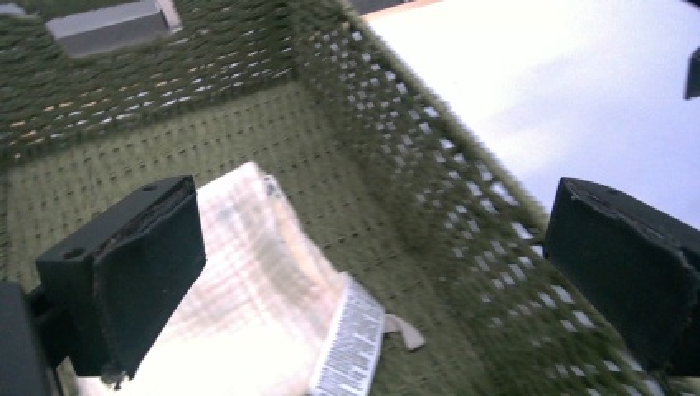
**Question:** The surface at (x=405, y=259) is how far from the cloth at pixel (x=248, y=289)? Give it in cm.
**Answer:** Just about 10.4 centimeters.

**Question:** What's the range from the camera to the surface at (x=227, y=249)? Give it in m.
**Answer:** 0.214 meters or so.

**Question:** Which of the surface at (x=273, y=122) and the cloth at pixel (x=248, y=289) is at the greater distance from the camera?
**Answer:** the surface at (x=273, y=122)

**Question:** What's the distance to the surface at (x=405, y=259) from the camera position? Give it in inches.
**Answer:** Estimated at 9.7 inches.

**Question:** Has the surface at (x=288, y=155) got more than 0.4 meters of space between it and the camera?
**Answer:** no

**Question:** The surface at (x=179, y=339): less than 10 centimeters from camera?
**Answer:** no

